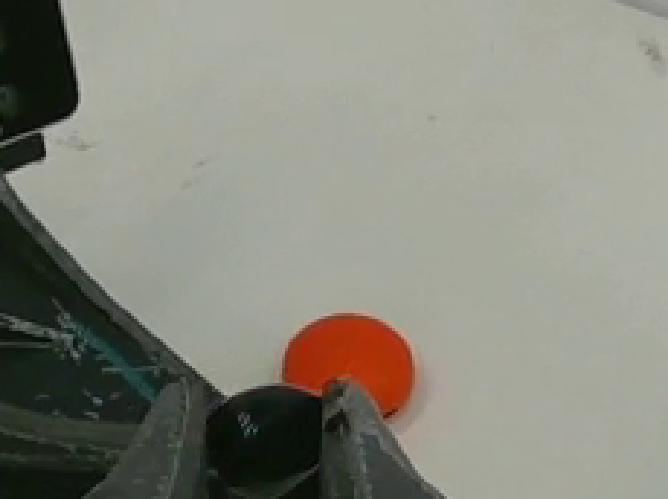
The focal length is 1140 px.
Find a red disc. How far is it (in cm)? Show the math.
Location: (358, 346)
Edge pixels: (295, 338), (414, 376)
Size in the image = √((414 - 295)² + (376 - 338)²) = 125 px
Physical size ≈ 4.6 cm
Depth = focal length × physical size / size in the image = 1140 × 4.6 / 125 = 42.0 cm
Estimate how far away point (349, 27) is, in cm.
60.9
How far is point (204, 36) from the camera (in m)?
0.610
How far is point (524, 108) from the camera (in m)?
0.548
